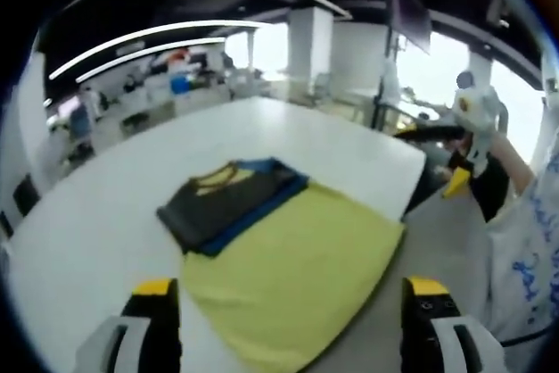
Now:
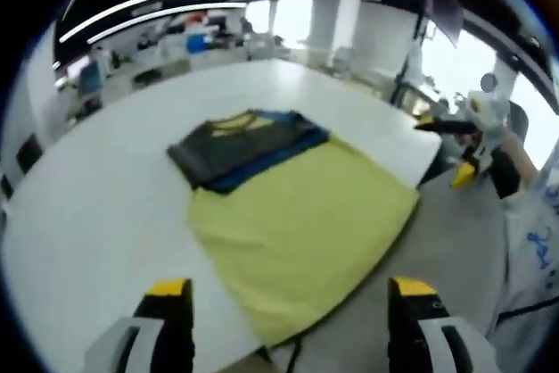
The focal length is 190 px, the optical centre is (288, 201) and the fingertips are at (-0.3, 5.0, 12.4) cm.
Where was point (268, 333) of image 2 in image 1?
out of view
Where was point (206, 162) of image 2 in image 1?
[193, 226]
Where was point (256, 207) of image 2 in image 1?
[243, 267]
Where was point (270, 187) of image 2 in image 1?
[255, 244]
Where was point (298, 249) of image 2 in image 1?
[284, 302]
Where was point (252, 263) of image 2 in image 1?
[244, 319]
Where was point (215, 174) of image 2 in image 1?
[202, 238]
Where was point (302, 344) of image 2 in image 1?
out of view
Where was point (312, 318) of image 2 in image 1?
[302, 362]
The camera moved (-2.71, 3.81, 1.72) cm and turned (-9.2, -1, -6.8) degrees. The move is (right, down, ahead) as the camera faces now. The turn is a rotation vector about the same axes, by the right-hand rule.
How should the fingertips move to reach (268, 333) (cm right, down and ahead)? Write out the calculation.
Match in image 1: out of view, so can't triangulate
Estimated depth ≈ 16.4 cm
Right of the camera ≈ -2.1 cm
Down from the camera ≈ 13.8 cm
Offset = (right, down, depth) − fingertips = (-2.1, 13.8, 16.4) − (-0.3, 5.0, 12.4) = (-1.8, 8.8, 4.0) cm
Between the fingers? no
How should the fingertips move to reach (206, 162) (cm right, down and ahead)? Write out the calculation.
Match in image 1: (193, 226)
Lens distortion: too large to triangulate
Estimated depth ≈ 30.4 cm
Right of the camera ≈ -14.3 cm
Down from the camera ≈ -6.7 cm
Offset = (right, down, depth) − fingertips = (-14.3, -6.7, 30.4) − (-0.3, 5.0, 12.4) = (-14.0, -11.7, 18.0) cm
Between the fingers? no
